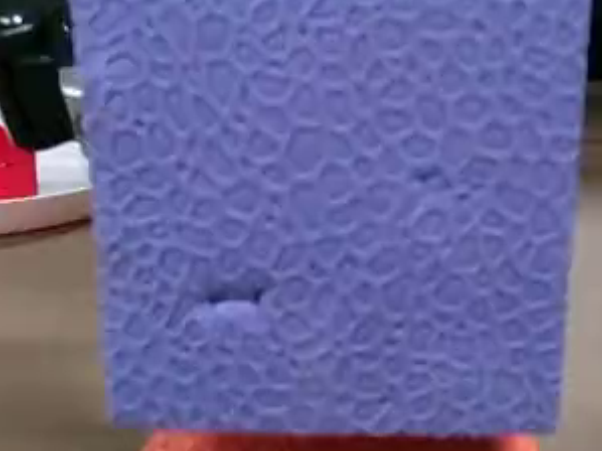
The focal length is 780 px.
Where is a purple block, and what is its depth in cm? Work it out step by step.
Position in the image: (335, 141)
Opposite edges: (96, 189), (575, 201)
Size in pixels = √((575 - 96)² + (201 - 189)²) = 479 px
Actual size ≈ 5.5 cm
Depth = focal length · actual size / size in pixels = 780 · 5.5 / 479 = 9.0 cm
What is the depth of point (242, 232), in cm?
9.1
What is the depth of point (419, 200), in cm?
8.9
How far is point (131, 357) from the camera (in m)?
0.10
